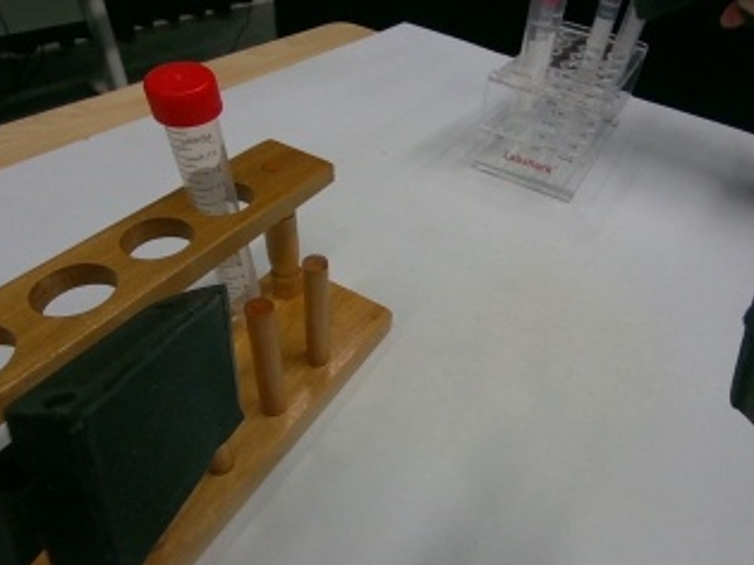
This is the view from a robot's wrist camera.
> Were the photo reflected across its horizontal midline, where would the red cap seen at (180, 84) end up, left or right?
Left
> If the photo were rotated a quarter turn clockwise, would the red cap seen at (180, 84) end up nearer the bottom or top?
Top
